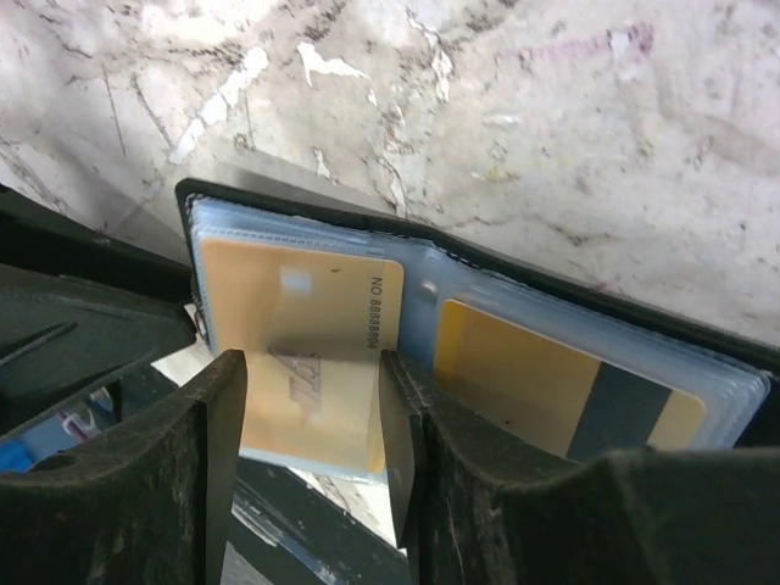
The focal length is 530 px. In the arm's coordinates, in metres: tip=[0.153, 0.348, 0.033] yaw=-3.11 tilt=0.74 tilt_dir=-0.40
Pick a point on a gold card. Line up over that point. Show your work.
Gold card: at (302, 305)
Where the gripper would land: (322, 354)
Offset right in the picture ≈ -0.006 m
Offset up in the picture ≈ 0.014 m
Picture right, in the arm's axes = (cos(yaw), sin(yaw)) = (cos(-3.11), sin(-3.11)) = (-1.000, -0.032)
Picture up, in the arm's axes = (-sin(yaw), cos(yaw)) = (0.032, -1.000)
Move = offset right * picture right + offset up * picture up = -0.006 * (-1.000, -0.032) + 0.014 * (0.032, -1.000) = (0.006, -0.014) m
New position = tip + move = (0.153, 0.348) + (0.006, -0.014) = (0.159, 0.334) m
Length of the move = sqrt(0.006^2 + (-0.014)^2) = 0.015 m
Lined up before moving (within 0.02 m)? 0.015 < 0.02, so yes
